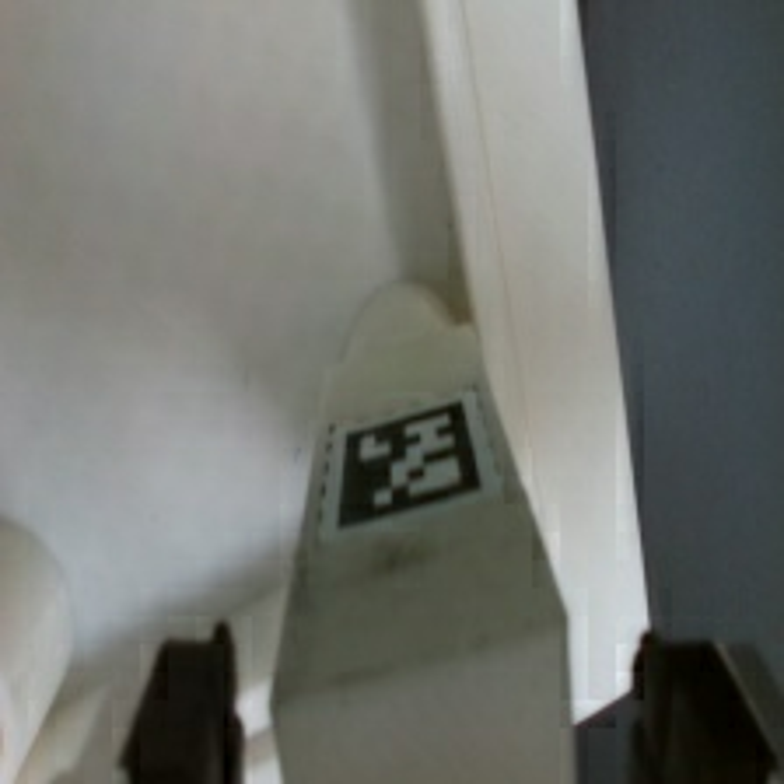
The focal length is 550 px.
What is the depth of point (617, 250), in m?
0.142
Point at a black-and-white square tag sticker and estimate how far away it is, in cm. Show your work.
Pixel: (411, 463)
Edges: (326, 482), (489, 441)
Size in pixels = √((489 - 326)² + (482 - 441)²) = 168 px
Physical size ≈ 2.6 cm
Depth = focal length · physical size / size in pixels = 550 · 2.6 / 168 = 8.5 cm
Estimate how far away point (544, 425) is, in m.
0.119
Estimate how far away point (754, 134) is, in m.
0.137
